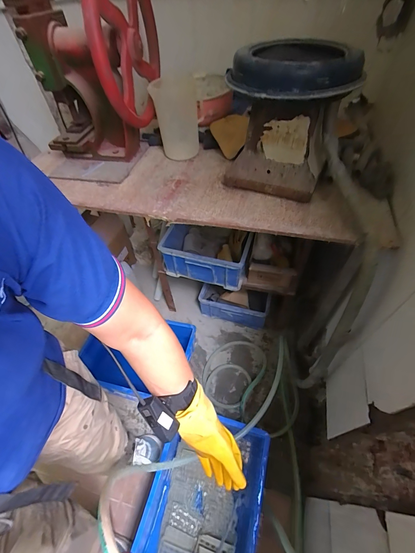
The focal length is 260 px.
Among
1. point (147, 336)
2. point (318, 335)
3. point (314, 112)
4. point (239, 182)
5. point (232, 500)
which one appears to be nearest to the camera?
point (147, 336)

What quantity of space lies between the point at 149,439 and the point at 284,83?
4.013ft

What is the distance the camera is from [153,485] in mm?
839

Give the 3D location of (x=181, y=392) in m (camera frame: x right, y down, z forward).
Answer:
(-0.041, 0.184, 0.405)

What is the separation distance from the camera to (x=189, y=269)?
3.494 feet

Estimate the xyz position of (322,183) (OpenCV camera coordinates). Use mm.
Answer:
(320, -258, 711)

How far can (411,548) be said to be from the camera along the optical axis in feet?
1.283

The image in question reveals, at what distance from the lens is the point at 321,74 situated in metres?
0.479

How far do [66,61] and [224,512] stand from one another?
147.4 centimetres

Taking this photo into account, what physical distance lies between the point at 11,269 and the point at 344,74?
2.045ft

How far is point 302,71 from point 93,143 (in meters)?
0.659

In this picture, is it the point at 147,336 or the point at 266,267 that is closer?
the point at 147,336

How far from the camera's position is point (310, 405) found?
1006 mm

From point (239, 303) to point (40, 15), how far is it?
1.199 meters

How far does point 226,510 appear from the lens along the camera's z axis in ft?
2.880

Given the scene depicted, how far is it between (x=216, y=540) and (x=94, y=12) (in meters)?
1.425

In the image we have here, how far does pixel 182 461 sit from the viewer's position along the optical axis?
803 millimetres

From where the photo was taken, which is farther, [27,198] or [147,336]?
[147,336]

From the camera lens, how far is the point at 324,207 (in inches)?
25.57

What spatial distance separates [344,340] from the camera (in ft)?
2.577

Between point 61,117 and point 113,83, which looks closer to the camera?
point 113,83

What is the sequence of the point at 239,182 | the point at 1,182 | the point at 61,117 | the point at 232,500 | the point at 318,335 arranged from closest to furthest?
1. the point at 1,182
2. the point at 239,182
3. the point at 232,500
4. the point at 318,335
5. the point at 61,117

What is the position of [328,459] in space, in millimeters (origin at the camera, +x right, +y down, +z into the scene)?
(387, 588, 817)
